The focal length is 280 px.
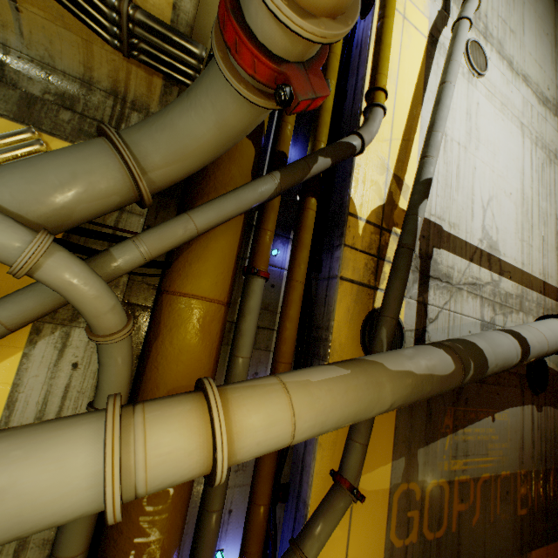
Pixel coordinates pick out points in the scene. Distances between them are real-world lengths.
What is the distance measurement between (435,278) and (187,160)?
4.31 meters

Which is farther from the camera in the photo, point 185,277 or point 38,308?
point 185,277

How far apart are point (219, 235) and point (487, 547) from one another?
6.71 metres

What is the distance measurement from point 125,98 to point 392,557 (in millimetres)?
6269

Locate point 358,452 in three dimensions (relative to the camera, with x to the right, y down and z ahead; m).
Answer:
(0.89, 1.94, 3.12)

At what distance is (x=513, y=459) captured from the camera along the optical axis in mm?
5297

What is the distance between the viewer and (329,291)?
3842mm

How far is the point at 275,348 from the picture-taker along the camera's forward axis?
11.1 feet

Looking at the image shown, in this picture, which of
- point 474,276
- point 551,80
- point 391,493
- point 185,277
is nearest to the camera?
point 185,277

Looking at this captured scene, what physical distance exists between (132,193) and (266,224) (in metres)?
1.56

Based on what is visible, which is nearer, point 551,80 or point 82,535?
point 82,535

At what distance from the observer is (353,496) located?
299cm

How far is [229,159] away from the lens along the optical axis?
2887mm

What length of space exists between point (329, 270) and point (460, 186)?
138 inches

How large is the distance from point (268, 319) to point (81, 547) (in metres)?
2.56

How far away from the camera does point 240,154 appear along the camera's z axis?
9.68ft

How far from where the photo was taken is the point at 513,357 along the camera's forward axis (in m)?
3.30

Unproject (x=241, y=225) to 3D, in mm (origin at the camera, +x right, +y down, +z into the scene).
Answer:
(-404, -571, 2973)

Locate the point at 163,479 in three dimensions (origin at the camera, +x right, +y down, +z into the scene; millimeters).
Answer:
(-628, 1088, 1518)

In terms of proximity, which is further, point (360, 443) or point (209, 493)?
point (360, 443)

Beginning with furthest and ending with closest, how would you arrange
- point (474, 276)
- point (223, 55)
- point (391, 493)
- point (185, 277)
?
point (474, 276) > point (391, 493) > point (185, 277) > point (223, 55)

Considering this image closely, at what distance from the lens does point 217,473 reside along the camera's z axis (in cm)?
159

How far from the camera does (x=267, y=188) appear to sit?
2898mm
